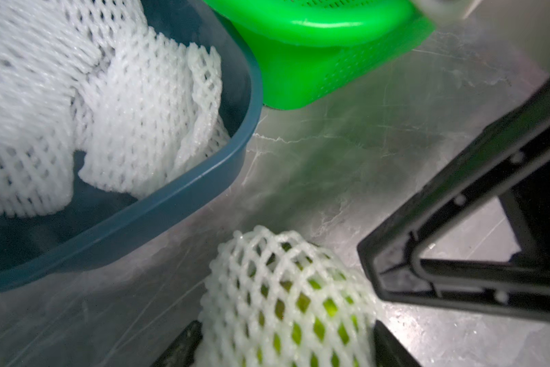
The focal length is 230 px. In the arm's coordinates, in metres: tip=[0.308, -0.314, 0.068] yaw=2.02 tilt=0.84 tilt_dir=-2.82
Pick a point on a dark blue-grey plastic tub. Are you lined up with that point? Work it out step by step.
Dark blue-grey plastic tub: pixel (81, 238)
Going straight down, the gripper lands at: (290, 332)
Error right in the image ≈ -0.080 m
Error up in the image ≈ 0.032 m
Image right, in the arm's axes = (cos(yaw), sin(yaw)) = (cos(2.02), sin(2.02)) = (-0.434, 0.901)
Image up, in the arm's axes = (-sin(yaw), cos(yaw)) = (-0.901, -0.434)
Move = error right * image right + error up * image up = -0.080 * (-0.434, 0.901) + 0.032 * (-0.901, -0.434) = (0.006, -0.086) m
Goal = tip + move = (0.308, -0.314) + (0.006, -0.086) = (0.314, -0.400) m
Length of the move = sqrt(0.006^2 + (-0.086)^2) = 0.086 m
Lined up (within 0.02 m)? 0.086 >= 0.02, so no
